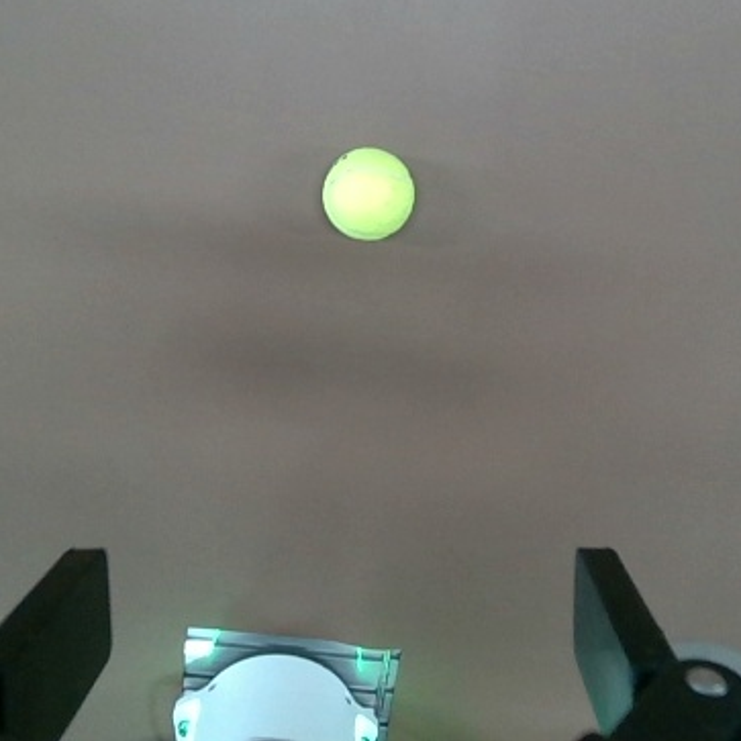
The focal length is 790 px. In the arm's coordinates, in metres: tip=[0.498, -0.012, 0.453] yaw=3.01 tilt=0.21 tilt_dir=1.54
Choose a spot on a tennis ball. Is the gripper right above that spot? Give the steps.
Tennis ball: at (368, 182)
Going straight down, the gripper lands at: (364, 179)
Error right in the picture ~ 0.002 m
Error up in the picture ~ -0.002 m
Picture right, in the arm's axes = (cos(yaw), sin(yaw)) = (cos(3.01), sin(3.01)) = (-0.991, 0.131)
Picture up, in the arm's axes = (-sin(yaw), cos(yaw)) = (-0.131, -0.991)
Move = error right * picture right + error up * picture up = 0.002 * (-0.991, 0.131) + (-0.002) * (-0.131, -0.991) = (-0.002, 0.002) m
Goal = tip + move = (0.498, -0.012) + (-0.002, 0.002) = (0.496, -0.010) m
Distance to move = sqrt((-0.002)**2 + 0.002**2) = 0.003 m
Lined up (within 0.02 m)? 0.003 < 0.02, so yes
